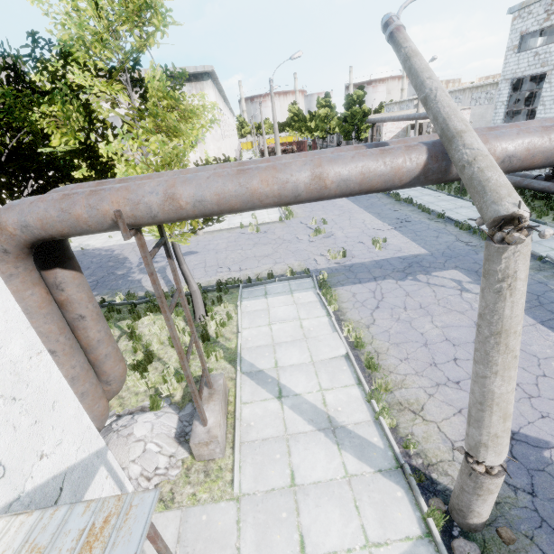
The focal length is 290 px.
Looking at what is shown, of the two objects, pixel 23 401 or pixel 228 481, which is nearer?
pixel 23 401

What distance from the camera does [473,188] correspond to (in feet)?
10.6

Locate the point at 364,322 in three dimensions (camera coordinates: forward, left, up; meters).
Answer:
(9.20, -2.80, -1.45)

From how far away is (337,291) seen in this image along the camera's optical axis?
1103 centimetres

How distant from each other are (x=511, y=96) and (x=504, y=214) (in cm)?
2831

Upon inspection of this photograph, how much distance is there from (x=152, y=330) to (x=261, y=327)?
3.75 m

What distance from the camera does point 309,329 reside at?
920 cm

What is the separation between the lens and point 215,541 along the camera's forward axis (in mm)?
4654

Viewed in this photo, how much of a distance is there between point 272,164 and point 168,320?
289 cm

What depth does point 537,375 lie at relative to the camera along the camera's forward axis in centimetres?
673

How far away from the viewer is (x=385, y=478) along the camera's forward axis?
5.19 meters

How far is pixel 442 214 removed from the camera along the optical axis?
16.7 meters

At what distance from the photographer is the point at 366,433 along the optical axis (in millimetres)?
5968

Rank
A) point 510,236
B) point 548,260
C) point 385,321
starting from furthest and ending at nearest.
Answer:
point 548,260
point 385,321
point 510,236

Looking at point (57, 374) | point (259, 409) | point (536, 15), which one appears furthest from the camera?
point (536, 15)

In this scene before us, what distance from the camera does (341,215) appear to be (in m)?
19.8

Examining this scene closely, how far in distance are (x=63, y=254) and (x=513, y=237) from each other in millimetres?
6279

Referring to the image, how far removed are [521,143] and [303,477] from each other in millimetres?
6288

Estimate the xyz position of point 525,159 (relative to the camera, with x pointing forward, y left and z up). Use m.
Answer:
(3.86, -3.30, 1.56)

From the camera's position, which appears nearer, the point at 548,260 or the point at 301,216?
the point at 548,260

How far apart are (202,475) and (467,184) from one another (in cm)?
654

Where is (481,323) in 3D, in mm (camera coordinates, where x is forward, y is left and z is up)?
(3361, -2370, -539)

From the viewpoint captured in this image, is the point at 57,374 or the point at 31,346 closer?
the point at 31,346
